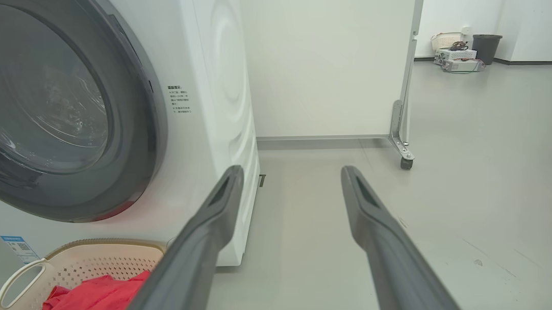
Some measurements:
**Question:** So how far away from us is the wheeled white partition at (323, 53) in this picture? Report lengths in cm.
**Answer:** 95.9

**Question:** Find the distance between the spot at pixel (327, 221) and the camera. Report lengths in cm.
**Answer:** 76.4

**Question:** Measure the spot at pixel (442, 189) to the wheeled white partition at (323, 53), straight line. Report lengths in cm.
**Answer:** 64.0

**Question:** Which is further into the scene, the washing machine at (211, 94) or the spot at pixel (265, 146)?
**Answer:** spot at pixel (265, 146)

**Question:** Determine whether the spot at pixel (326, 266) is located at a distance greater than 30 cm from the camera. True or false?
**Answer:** true

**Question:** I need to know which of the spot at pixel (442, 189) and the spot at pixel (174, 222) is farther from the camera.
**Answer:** spot at pixel (442, 189)

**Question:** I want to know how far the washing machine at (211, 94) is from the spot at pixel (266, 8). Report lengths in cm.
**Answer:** 61.2

